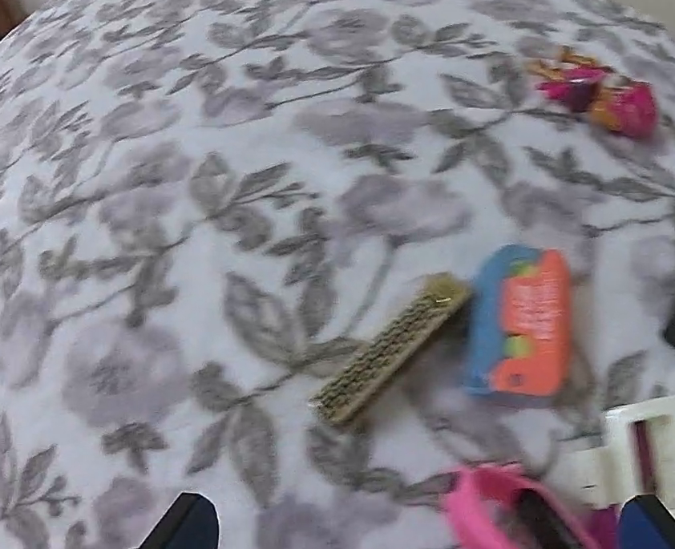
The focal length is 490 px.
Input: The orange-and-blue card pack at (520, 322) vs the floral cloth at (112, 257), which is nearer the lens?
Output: the orange-and-blue card pack
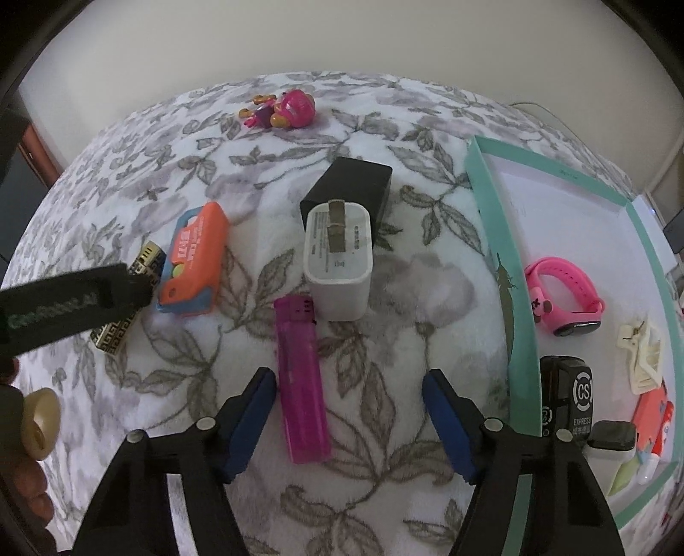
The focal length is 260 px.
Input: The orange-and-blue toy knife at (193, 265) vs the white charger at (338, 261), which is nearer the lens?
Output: the white charger
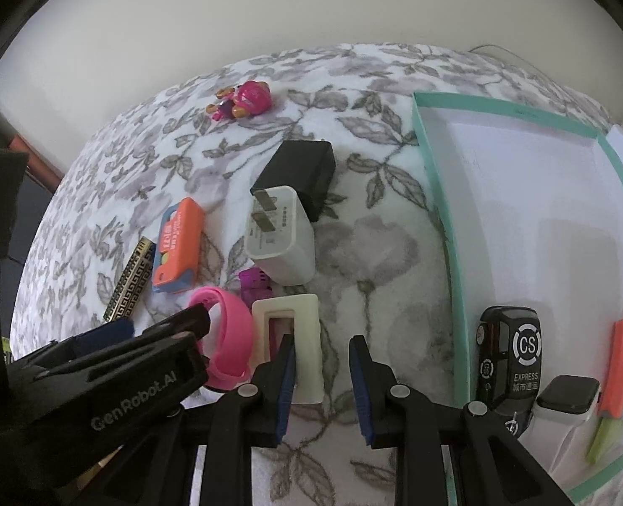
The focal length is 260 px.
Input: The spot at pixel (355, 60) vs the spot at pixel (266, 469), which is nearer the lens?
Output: the spot at pixel (266, 469)
